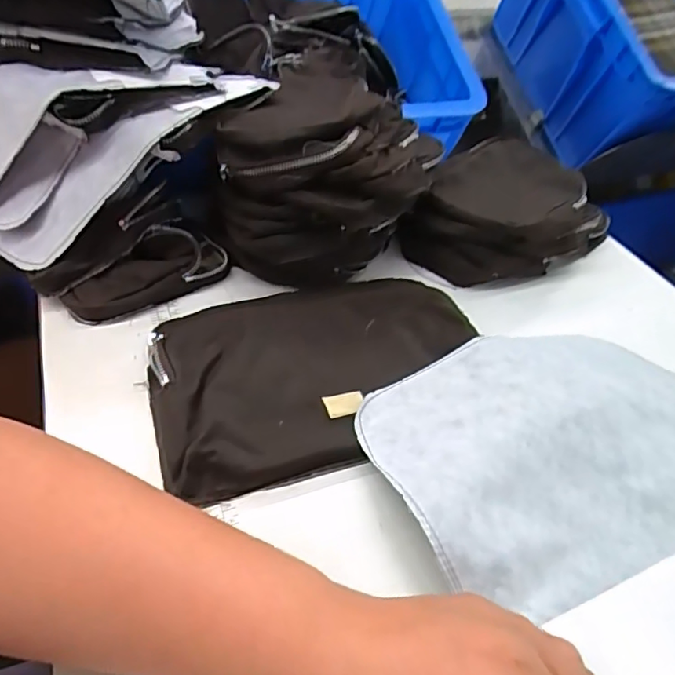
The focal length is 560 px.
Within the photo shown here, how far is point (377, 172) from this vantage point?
0.44 metres

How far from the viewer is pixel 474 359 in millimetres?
393

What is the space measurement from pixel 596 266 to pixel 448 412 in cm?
27.0

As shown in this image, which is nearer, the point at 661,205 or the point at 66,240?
the point at 66,240

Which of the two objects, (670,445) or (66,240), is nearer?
(670,445)

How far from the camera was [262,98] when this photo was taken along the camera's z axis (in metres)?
0.48

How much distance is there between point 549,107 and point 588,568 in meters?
0.77

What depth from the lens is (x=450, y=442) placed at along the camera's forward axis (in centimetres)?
33.9

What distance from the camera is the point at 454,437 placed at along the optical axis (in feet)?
1.12

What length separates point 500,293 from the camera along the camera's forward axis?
19.62 inches

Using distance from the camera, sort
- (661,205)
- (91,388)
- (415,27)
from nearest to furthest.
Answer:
1. (91,388)
2. (415,27)
3. (661,205)

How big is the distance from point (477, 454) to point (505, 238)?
229 millimetres

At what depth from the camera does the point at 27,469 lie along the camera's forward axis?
0.825 ft

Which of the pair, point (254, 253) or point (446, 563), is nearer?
point (446, 563)

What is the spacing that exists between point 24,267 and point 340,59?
43.5 cm

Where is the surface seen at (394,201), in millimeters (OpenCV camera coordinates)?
(47, -111, 456)

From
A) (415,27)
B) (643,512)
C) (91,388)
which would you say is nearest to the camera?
(643,512)

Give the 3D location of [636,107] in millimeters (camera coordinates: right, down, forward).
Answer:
(386, -297, 720)

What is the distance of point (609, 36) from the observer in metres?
0.74

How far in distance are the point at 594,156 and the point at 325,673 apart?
0.80 meters

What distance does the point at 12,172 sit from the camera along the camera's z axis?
429 mm

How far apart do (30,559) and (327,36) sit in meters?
0.66

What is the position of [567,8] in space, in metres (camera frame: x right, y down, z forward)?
(0.339, -0.485, 0.821)
